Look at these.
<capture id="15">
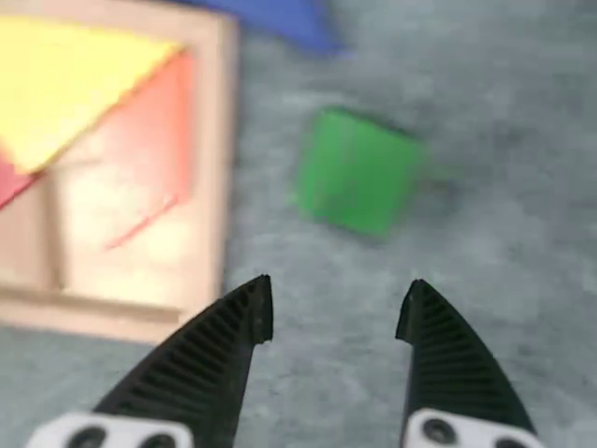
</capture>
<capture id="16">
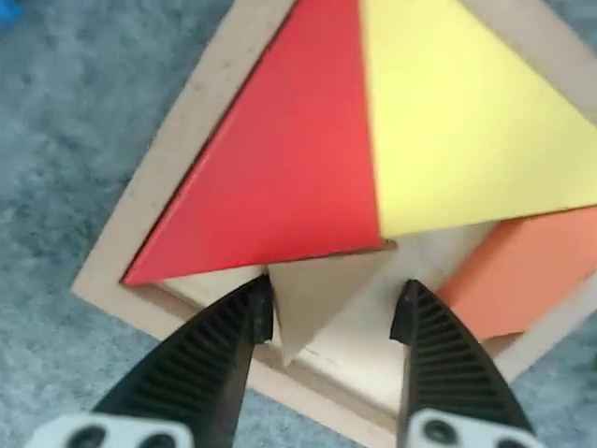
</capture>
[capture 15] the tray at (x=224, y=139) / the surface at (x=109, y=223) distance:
5.6 centimeters.
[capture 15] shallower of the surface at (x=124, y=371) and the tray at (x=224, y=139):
The tray at (x=224, y=139).
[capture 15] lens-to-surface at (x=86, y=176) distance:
15.3 centimeters.
